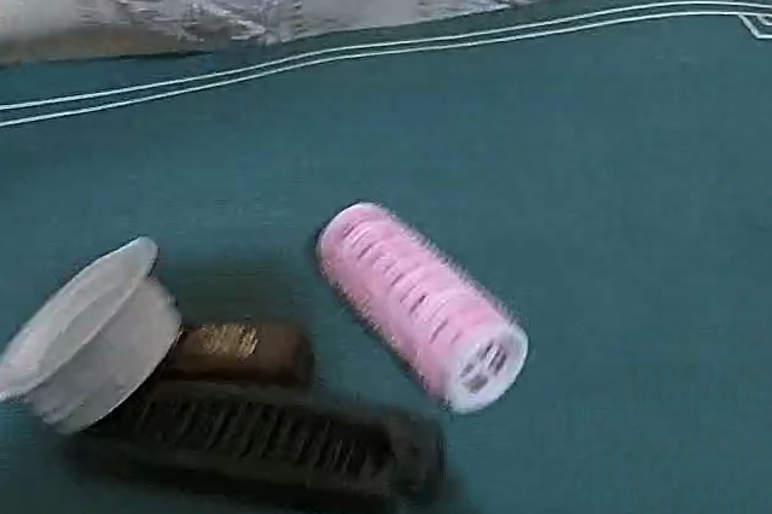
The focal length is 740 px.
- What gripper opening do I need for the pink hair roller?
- Roughly 0.028 metres.
